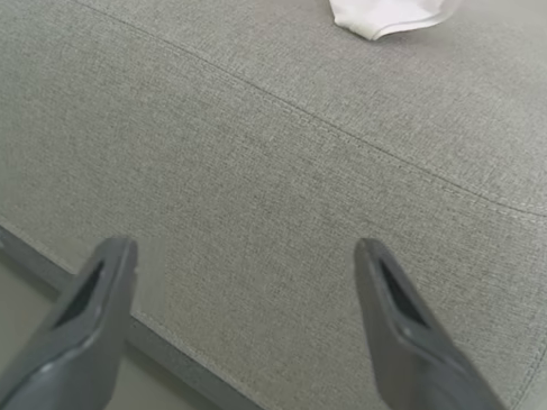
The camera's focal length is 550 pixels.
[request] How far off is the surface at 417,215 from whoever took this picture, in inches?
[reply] 12.6 inches
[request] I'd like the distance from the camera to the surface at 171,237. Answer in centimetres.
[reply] 38.8 centimetres
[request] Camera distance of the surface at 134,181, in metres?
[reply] 0.387 metres
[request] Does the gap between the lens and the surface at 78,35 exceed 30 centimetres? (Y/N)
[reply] Y
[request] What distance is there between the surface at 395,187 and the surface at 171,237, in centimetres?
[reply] 16.2 centimetres
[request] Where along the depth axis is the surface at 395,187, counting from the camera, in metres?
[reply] 0.324 metres
